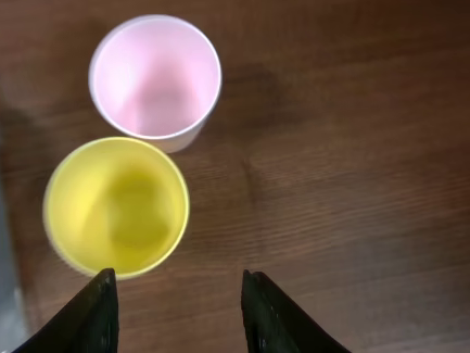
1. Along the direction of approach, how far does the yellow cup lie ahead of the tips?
approximately 157 millimeters
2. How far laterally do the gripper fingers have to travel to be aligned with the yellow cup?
left by 56 millimeters
